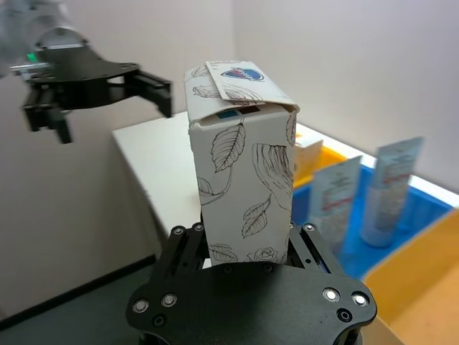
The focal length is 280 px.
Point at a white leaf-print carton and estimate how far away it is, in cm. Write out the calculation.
Position in the image: (241, 116)
Opposite edges: (195, 162), (293, 160)
Size in the image = √((293 - 195)² + (162 - 160)²) = 98 px
Physical size ≈ 3.7 cm
Depth = focal length · physical size / size in the image = 280 · 3.7 / 98 = 10.6 cm
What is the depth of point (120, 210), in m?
1.082
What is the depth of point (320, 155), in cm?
56.2
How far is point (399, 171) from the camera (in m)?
0.363
